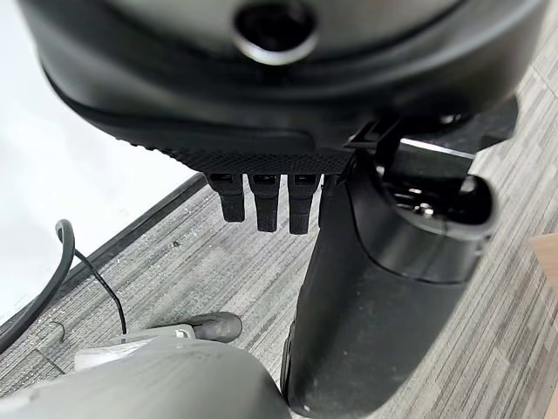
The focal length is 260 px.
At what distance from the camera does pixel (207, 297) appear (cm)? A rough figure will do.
around 56 cm
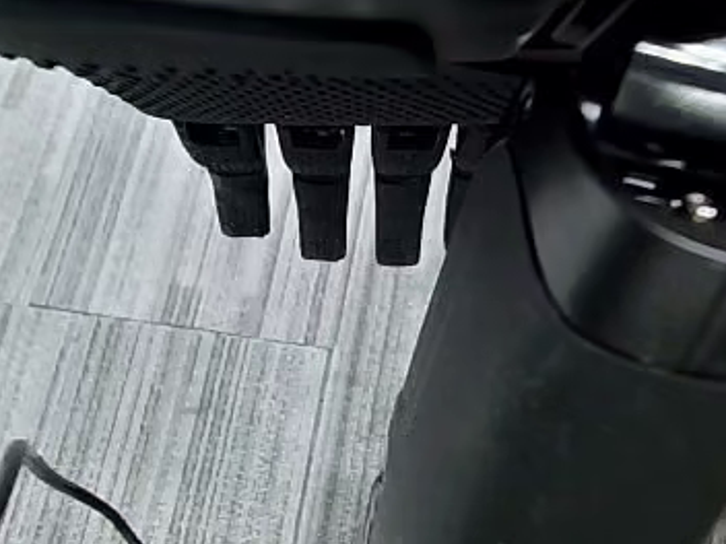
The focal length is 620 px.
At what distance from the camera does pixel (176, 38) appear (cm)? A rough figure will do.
around 6 cm
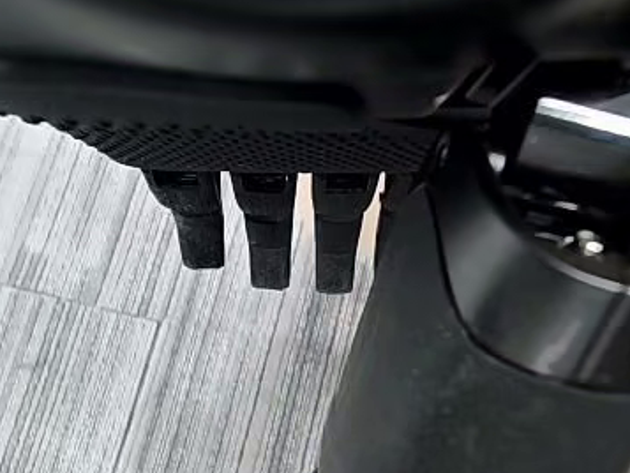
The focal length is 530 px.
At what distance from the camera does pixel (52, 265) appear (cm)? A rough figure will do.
around 58 cm
